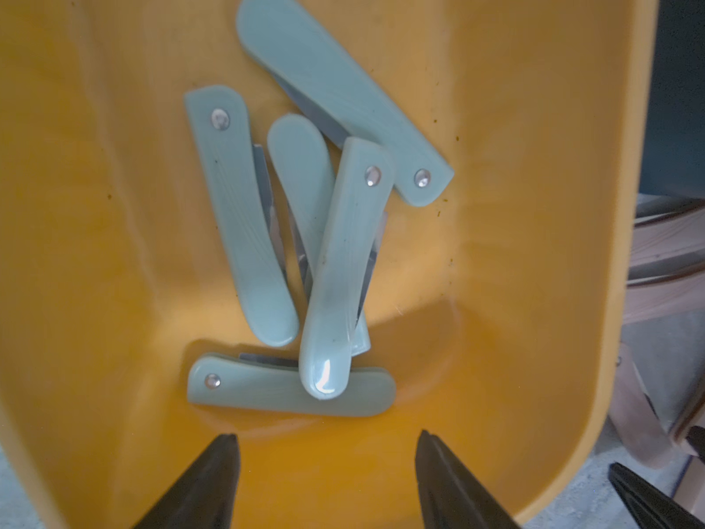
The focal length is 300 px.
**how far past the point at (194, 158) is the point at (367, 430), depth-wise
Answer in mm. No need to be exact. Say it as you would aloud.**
Thirty-six millimetres

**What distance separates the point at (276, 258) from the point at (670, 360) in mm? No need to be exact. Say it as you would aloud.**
Two hundred thirty-three millimetres

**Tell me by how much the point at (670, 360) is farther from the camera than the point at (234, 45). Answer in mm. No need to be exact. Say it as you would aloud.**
Eighty millimetres

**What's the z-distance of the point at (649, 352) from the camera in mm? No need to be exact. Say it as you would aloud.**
One hundred eighty-one millimetres

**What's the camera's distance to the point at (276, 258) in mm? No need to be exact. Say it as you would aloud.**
One hundred nineteen millimetres

